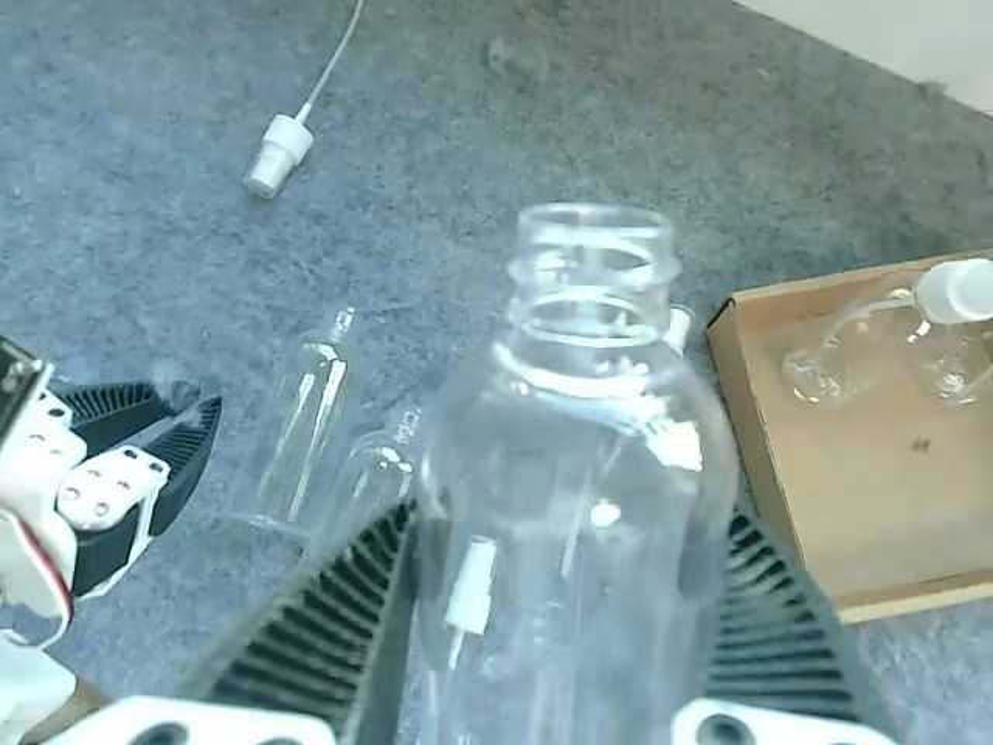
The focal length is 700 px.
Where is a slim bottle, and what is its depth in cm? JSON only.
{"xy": [295, 458], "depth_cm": 34.3}
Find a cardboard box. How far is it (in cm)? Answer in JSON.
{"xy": [874, 485], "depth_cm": 34.7}
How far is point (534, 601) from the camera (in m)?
0.13
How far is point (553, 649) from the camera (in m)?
0.12
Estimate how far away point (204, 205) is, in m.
0.39
